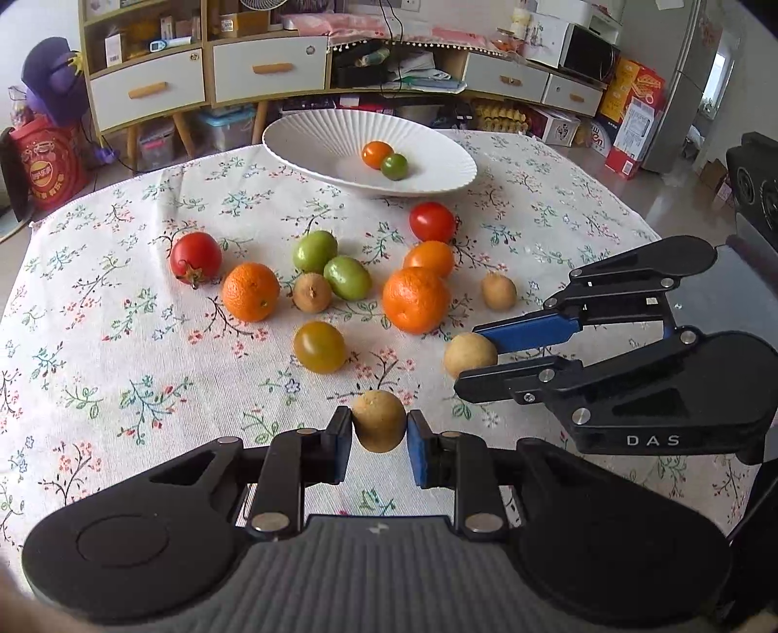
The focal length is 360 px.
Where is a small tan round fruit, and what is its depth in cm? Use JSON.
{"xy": [379, 414], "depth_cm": 14.9}
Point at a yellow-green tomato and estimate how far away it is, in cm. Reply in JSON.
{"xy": [319, 347], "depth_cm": 19.3}
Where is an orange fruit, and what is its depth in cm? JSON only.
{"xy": [377, 154], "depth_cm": 33.1}
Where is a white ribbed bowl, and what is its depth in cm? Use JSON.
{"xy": [311, 141], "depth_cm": 33.6}
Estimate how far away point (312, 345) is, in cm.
19.2
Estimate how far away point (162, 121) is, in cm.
85.9
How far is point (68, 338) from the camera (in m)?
0.195
